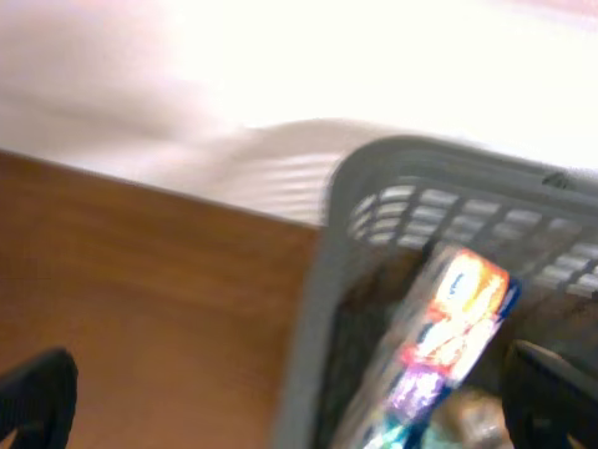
L/R of the basket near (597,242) w.r.t. gripper = right
the basket approach depth from the fingertips (centimetres) = 23.1
